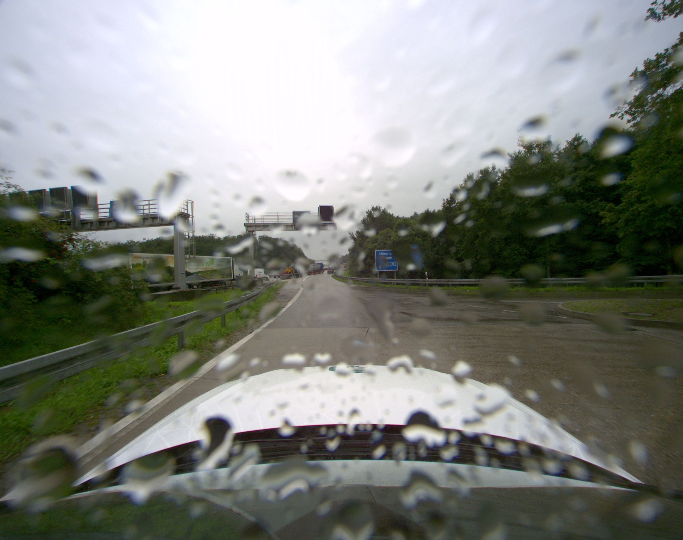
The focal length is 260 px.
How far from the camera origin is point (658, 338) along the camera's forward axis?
525 cm

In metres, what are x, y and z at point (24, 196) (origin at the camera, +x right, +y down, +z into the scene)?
(-6.17, -1.37, 4.91)

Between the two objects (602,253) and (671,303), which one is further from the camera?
(602,253)

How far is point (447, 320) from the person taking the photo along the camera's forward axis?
24.4 ft

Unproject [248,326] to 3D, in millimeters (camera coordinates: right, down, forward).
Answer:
(-2753, 1610, 7187)

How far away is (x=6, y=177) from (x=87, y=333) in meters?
3.23

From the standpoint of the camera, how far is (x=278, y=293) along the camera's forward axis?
19055mm

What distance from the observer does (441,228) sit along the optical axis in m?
39.7

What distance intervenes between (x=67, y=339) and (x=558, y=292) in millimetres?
20489

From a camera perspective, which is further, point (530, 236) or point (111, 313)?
point (530, 236)

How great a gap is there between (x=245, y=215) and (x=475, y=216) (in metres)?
25.1

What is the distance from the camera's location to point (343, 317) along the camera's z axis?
331 inches

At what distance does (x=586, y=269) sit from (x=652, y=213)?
8511mm

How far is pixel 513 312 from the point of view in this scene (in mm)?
8517

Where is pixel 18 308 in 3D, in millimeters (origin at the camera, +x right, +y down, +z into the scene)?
(-6234, 747, 4863)

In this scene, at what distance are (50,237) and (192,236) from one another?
46.1ft

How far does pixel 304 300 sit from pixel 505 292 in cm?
1304

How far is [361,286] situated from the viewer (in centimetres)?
2838

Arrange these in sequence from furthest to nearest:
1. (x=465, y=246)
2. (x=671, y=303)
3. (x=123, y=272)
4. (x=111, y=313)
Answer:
(x=465, y=246) > (x=671, y=303) > (x=123, y=272) > (x=111, y=313)

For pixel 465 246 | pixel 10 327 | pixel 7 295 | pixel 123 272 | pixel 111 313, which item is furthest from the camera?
pixel 465 246

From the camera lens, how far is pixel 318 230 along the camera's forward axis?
2581 centimetres

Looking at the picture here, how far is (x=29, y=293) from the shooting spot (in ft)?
15.8

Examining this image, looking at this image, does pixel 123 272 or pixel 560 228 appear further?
pixel 560 228
